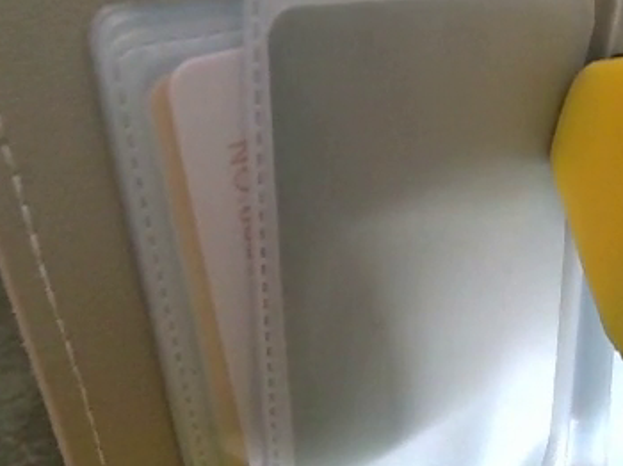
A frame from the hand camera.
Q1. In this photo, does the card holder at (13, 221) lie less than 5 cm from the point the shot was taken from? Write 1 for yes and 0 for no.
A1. 0

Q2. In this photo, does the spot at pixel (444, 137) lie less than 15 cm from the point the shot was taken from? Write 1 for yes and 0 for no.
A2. 1

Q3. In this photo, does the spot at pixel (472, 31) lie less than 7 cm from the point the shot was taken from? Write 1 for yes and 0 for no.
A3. 0

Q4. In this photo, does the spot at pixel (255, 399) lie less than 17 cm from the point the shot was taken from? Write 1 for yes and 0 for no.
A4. 1

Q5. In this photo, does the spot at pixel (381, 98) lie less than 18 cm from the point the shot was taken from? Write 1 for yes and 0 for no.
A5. 1

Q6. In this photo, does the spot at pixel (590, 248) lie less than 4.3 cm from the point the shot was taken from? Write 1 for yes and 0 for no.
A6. 0

